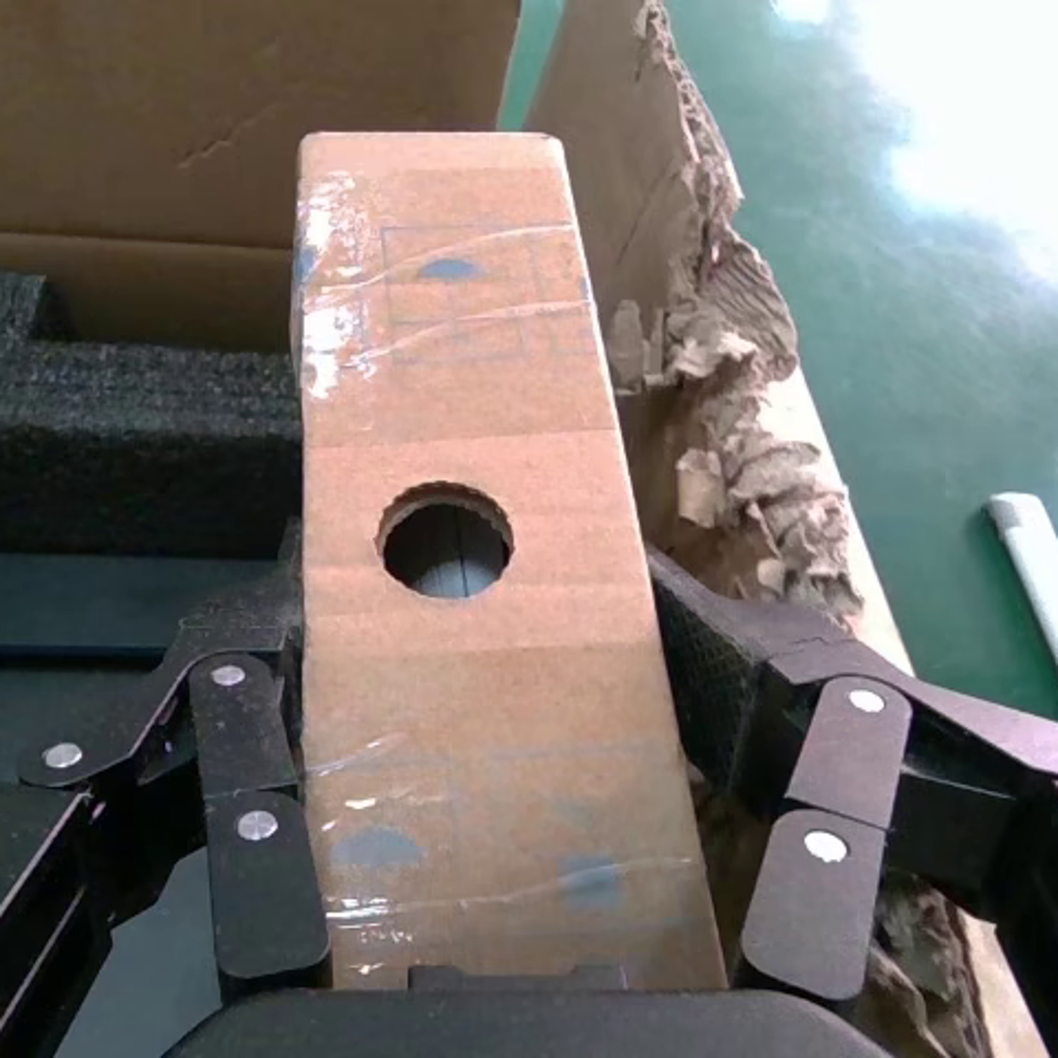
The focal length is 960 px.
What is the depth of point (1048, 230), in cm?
168.1
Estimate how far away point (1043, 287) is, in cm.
161.2
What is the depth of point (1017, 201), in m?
1.704
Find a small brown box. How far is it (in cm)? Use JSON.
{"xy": [468, 730], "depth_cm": 12.2}
